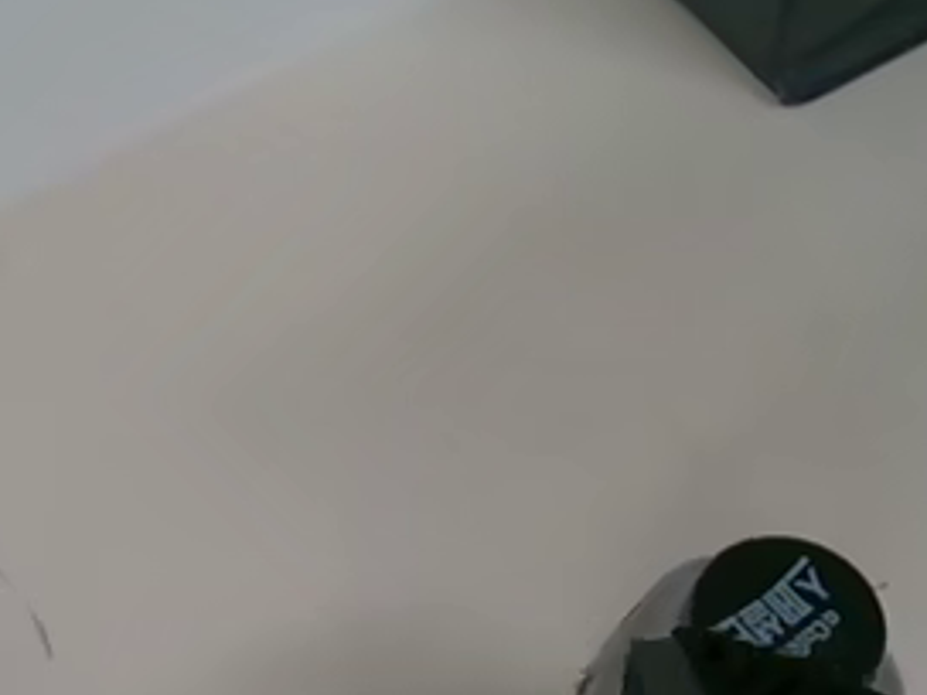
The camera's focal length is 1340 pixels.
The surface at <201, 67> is 2.0 cm above the work surface.
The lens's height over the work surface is 41.4 cm.
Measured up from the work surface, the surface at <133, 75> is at 3.0 cm.
